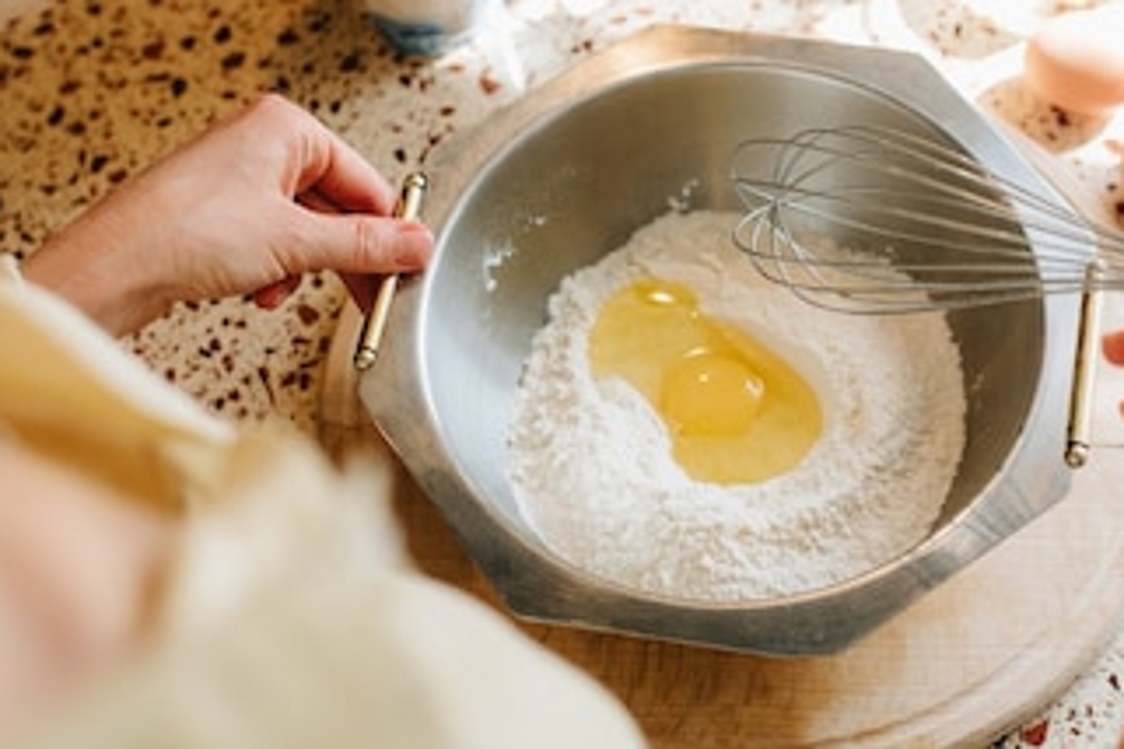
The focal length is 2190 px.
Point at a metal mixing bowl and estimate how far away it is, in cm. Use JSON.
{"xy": [628, 183], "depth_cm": 93.0}
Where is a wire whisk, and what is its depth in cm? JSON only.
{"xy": [1013, 239], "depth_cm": 84.4}
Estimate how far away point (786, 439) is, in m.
0.875
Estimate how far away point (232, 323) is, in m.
0.903
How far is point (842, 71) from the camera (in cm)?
87.9
